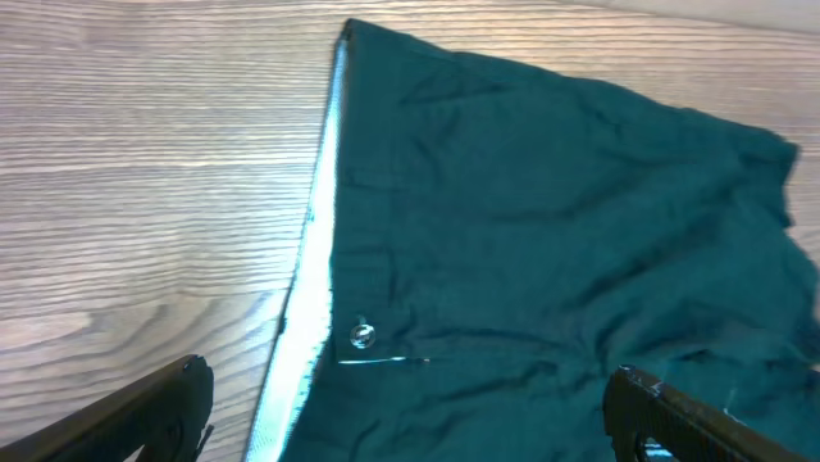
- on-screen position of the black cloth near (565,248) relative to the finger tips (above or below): above
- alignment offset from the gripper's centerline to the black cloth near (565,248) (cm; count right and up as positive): [12.7, -9.1]
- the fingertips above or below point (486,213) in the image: below
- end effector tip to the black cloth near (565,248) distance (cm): 28.0
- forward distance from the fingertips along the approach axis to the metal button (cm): 14.8
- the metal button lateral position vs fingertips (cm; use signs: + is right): -3.1
